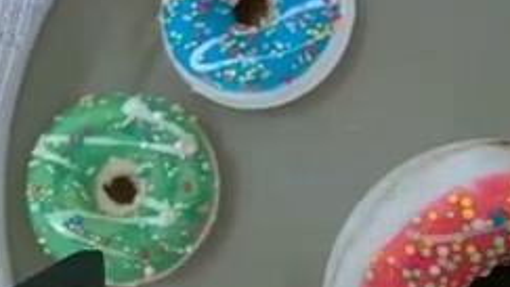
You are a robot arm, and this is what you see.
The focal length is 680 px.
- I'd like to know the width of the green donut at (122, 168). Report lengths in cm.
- Roughly 4.7cm.
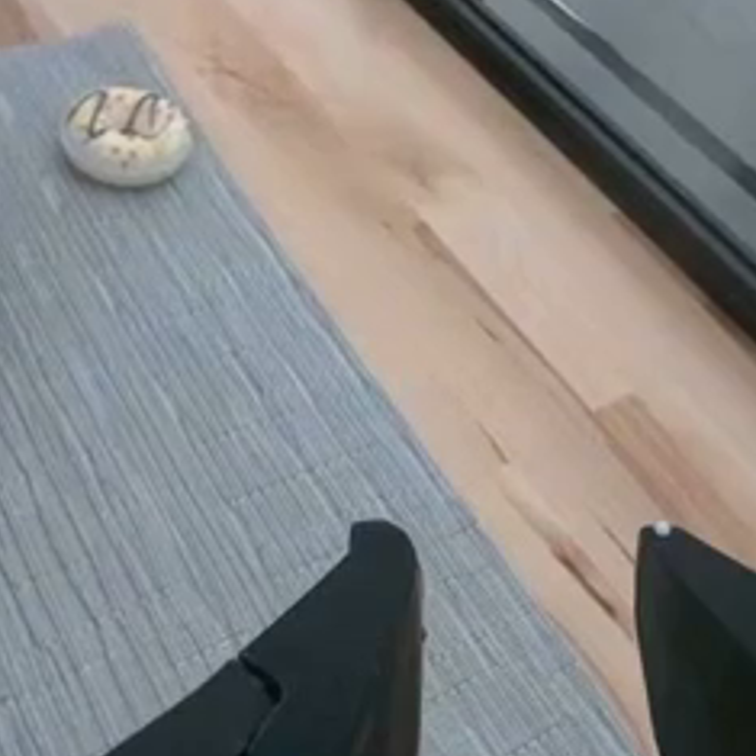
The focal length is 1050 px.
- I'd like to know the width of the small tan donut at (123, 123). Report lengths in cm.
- Roughly 4.9cm.
